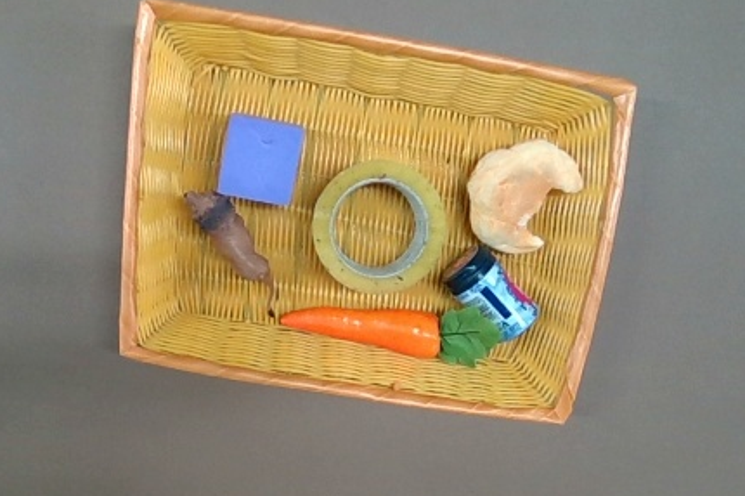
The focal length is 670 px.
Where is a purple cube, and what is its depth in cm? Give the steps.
Position in the image: (260, 167)
Opposite edges: (253, 200), (267, 120)
Size in pixels = √((267 - 253)² + (200 - 120)²) = 81 px
Physical size ≈ 6.3 cm
Distance = focal length · physical size / size in pixels = 670 · 6.3 / 81 = 52.1 cm
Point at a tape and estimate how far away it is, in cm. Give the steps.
Position in the image: (413, 264)
Opposite edges: (314, 226), (446, 226)
Size in pixels = 446 - 314 = 132 px
Physical size ≈ 11.0 cm
Distance = focal length · physical size / size in pixels = 670 · 11.0 / 132 = 55.8 cm
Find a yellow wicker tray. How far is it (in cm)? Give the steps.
Position in the image: (371, 97)
Opposite edges: (127, 177), (609, 257)
Size in pixels = √((609 - 127)² + (257 - 177)²) = 489 px
Physical size ≈ 39.3 cm
Distance = focal length · physical size / size in pixels = 670 · 39.3 / 489 = 53.8 cm
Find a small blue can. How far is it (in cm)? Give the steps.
Position in the image: (479, 281)
Opposite edges: (459, 257), (522, 333)
Size in pixels = √((522 - 459)² + (333 - 257)²) = 99 px
Physical size ≈ 8.4 cm
Distance = focal length · physical size / size in pixels = 670 · 8.4 / 99 = 56.8 cm
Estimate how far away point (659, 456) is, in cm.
65.2
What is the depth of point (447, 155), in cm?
58.9
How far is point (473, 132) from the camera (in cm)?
58.4
